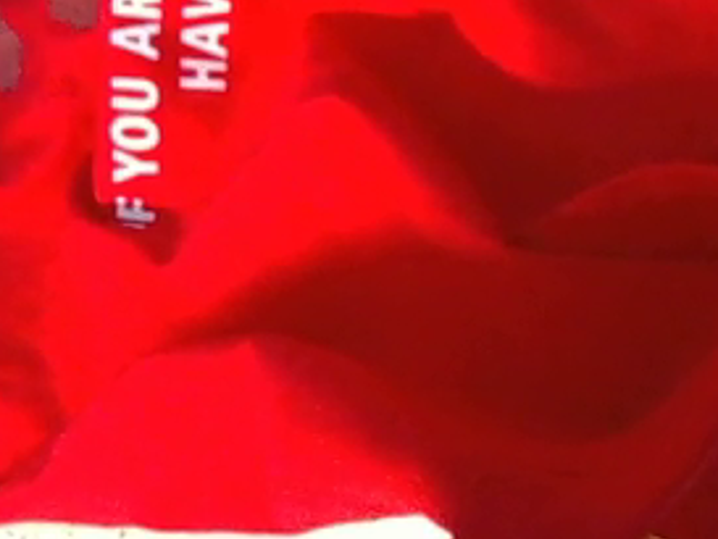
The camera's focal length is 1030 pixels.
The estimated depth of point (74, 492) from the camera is 0.23 m.
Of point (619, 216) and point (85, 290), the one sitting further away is point (85, 290).
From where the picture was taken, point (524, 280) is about 0.17 m away.
